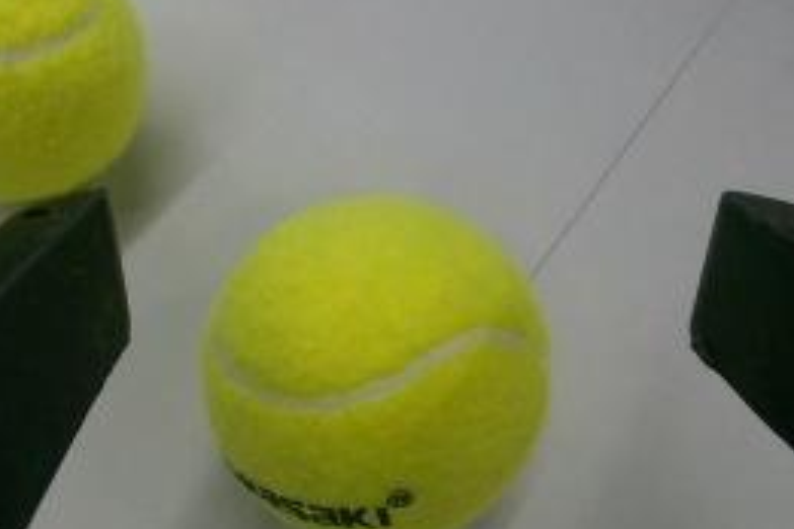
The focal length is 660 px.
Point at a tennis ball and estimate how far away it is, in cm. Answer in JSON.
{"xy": [375, 348], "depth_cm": 10.0}
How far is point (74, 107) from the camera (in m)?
0.14
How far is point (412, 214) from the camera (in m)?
0.12
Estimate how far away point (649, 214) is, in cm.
18.8
